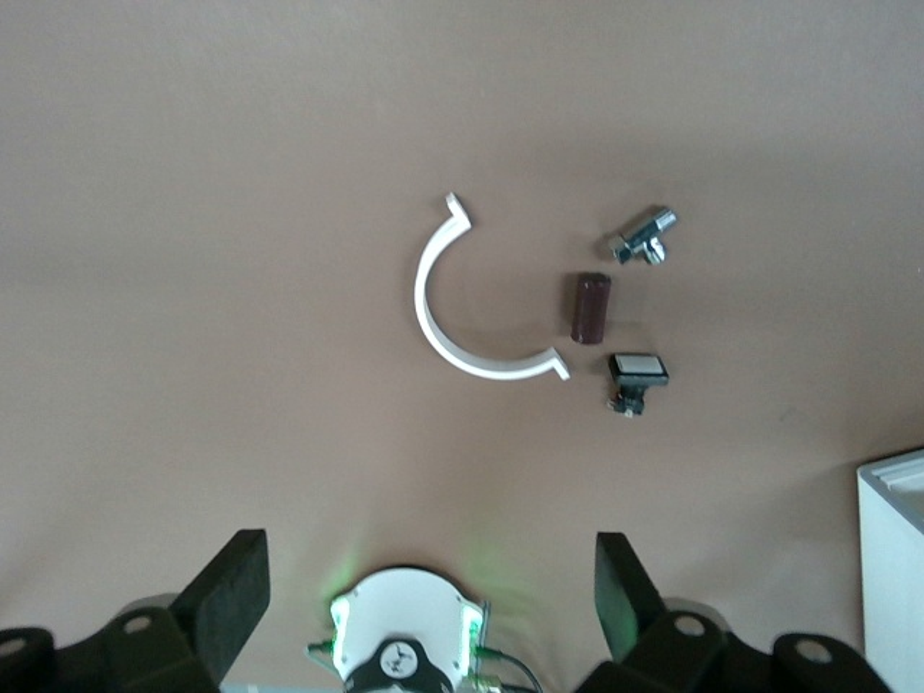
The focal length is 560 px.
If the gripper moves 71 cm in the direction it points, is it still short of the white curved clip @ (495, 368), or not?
No.

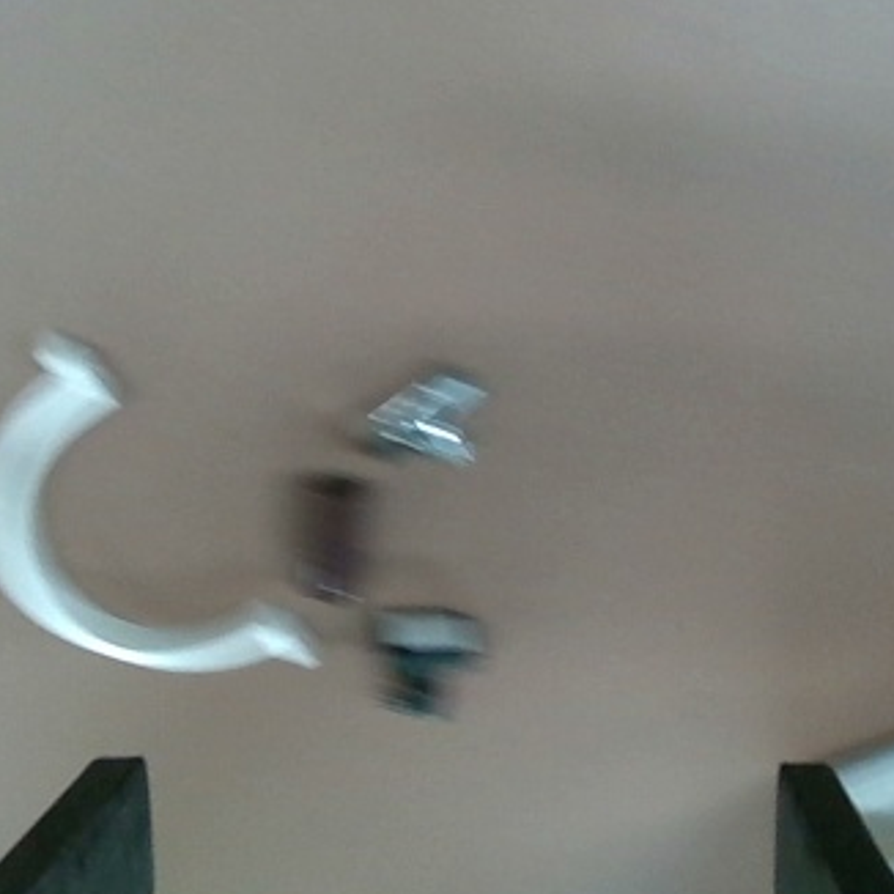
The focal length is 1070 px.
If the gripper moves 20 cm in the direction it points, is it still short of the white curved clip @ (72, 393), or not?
Yes.

